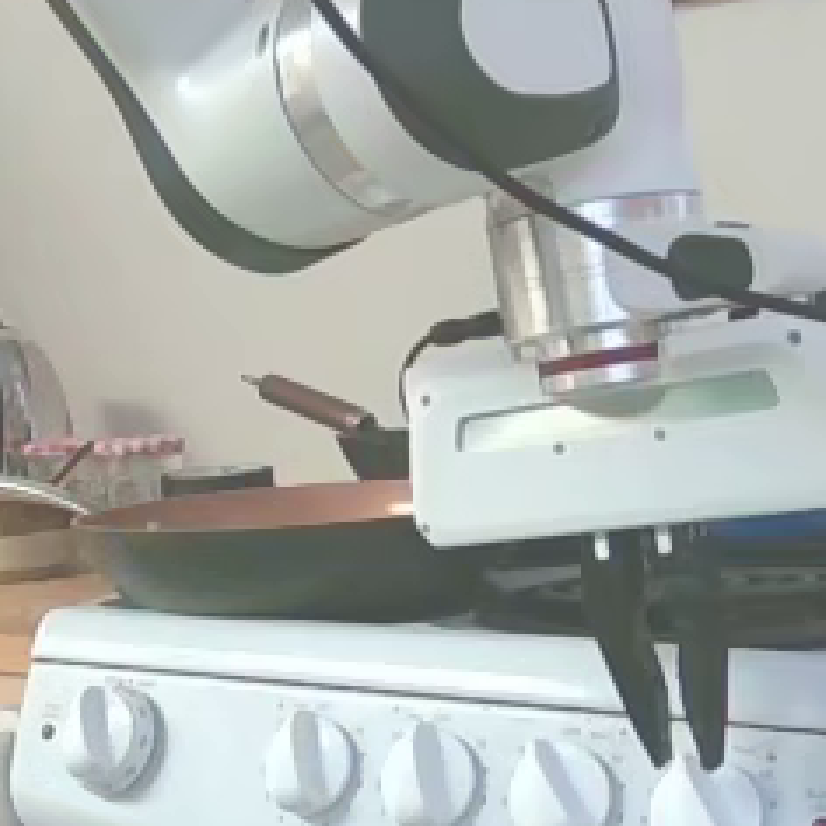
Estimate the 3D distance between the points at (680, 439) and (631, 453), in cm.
2.2
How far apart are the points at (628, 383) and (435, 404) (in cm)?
9.0
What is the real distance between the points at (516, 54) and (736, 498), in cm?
18.1
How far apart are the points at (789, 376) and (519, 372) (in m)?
0.11
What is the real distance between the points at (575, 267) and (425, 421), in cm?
10.9
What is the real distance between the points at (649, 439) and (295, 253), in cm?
15.5
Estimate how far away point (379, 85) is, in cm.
43.9
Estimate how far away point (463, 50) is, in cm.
43.9
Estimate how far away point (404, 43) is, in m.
0.43
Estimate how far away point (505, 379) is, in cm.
56.6
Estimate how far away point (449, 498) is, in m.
0.59
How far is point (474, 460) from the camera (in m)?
0.58
